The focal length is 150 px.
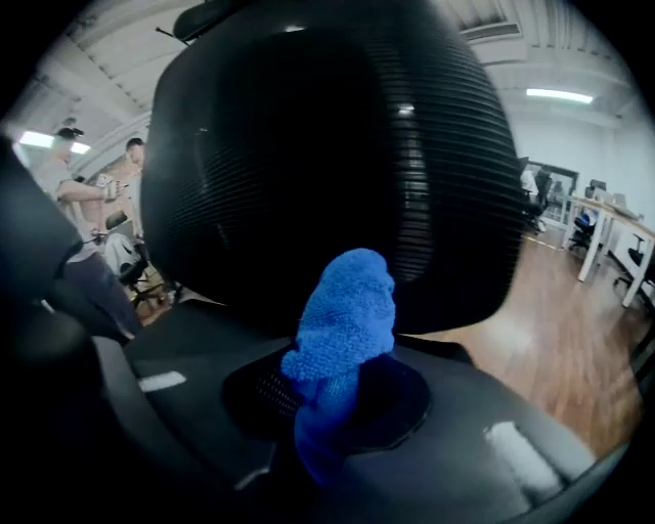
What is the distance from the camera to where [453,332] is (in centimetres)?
61.7

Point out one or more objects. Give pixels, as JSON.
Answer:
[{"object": "blue cloth", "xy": [343, 313]}]

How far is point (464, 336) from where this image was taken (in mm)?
580
